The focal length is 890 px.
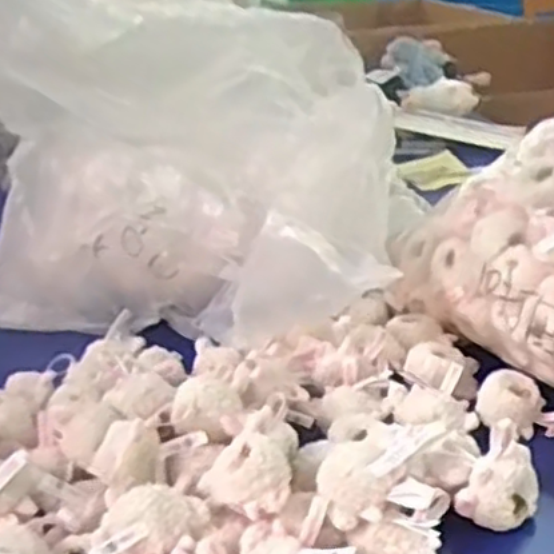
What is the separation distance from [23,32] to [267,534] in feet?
1.516

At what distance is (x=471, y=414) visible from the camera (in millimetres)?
710

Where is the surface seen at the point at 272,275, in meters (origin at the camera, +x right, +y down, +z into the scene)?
(-0.003, -0.001, 0.765)

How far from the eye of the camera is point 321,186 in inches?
29.81

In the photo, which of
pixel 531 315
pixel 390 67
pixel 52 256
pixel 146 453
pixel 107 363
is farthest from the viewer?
pixel 390 67

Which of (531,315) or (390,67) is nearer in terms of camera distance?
(531,315)

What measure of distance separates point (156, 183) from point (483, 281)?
1.116 ft

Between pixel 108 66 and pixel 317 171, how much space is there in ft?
0.613

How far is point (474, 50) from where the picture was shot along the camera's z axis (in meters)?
2.178

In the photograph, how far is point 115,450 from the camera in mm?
623

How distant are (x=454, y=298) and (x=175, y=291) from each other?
0.279m

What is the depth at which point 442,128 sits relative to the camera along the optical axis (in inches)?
55.74

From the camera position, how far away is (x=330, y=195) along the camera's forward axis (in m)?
0.758

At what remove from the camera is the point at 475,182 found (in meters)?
0.824

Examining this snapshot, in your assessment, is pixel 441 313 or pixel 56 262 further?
pixel 56 262

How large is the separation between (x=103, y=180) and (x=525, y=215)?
0.420 meters

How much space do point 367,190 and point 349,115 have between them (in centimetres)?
6.4

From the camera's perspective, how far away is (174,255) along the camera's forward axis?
0.891 m

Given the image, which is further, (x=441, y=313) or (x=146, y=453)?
(x=441, y=313)

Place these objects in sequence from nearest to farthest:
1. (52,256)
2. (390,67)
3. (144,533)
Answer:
1. (144,533)
2. (52,256)
3. (390,67)

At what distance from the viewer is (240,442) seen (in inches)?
23.97

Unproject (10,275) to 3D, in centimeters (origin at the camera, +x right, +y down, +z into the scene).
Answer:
(-27.9, 0.0, 97.6)

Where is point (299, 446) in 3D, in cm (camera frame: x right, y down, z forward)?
(1.7, 12.7, 66.5)
